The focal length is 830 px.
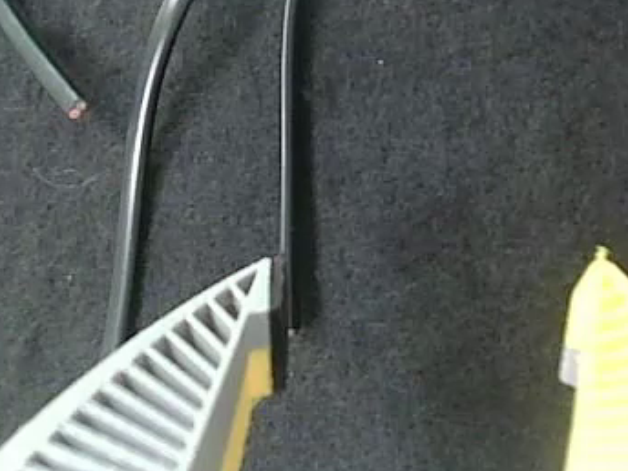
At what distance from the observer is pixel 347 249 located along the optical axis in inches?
5.85

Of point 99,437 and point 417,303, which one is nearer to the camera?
point 99,437

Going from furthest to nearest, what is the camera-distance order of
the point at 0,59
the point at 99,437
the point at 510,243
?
the point at 0,59 → the point at 510,243 → the point at 99,437

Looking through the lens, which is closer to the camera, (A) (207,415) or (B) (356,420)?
(A) (207,415)

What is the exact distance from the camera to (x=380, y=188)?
0.483 ft

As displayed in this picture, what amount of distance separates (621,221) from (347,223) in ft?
0.151

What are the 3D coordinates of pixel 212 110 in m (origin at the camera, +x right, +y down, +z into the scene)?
(-0.020, -0.024, 0.160)

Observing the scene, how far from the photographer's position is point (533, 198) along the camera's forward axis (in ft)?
0.451

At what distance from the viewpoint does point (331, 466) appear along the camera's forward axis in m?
0.148

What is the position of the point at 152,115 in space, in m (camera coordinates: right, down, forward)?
(-0.032, -0.023, 0.161)

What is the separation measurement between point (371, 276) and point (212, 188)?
0.036 meters

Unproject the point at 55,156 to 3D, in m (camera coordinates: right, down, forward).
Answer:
(-0.054, -0.017, 0.173)

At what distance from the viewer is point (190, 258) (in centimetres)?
16.0

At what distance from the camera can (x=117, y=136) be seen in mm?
168

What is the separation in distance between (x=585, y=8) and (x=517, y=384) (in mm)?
63

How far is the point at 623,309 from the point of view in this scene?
0.107 meters

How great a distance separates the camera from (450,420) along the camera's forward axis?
0.462ft

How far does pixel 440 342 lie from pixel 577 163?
3.7cm

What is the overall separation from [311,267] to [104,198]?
0.154ft

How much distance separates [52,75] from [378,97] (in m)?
0.066

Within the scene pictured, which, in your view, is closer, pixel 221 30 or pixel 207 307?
pixel 207 307

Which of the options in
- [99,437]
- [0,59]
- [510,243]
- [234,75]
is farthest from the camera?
[0,59]

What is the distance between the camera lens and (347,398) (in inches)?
5.80
